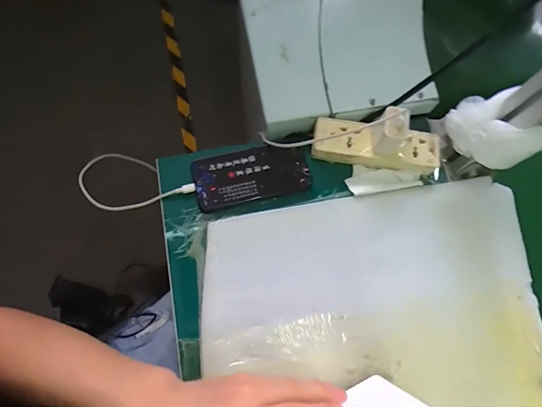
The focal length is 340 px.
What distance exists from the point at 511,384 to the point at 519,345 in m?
0.046

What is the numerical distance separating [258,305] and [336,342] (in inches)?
4.08

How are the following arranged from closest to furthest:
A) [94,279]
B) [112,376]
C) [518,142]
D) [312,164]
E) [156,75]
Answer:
[112,376]
[518,142]
[312,164]
[94,279]
[156,75]

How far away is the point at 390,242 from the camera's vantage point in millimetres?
439

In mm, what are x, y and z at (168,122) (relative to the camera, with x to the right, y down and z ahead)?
(-418, -332, 1397)

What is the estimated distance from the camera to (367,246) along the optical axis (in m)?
0.439

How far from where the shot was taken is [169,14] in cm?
140.0

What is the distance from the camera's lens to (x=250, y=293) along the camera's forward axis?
42.4cm

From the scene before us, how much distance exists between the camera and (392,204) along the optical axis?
455 mm

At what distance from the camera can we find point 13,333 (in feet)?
1.059

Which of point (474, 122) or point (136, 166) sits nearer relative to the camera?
point (474, 122)

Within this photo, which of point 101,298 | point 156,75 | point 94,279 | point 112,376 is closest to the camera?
point 112,376

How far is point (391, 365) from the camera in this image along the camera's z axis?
16.02 inches

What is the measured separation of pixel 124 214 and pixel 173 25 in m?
1.189

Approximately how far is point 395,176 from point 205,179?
0.845 ft

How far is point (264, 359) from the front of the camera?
15.93 inches

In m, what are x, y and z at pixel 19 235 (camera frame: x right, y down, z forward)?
(-0.372, 0.048, 0.503)

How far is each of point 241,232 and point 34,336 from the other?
0.786 feet

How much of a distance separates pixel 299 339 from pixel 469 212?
0.270 metres

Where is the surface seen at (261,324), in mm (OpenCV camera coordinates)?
(-11, 146, 416)

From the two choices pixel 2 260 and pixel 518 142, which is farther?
pixel 2 260

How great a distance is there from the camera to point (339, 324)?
0.423 metres

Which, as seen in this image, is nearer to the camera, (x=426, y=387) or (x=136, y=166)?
(x=426, y=387)
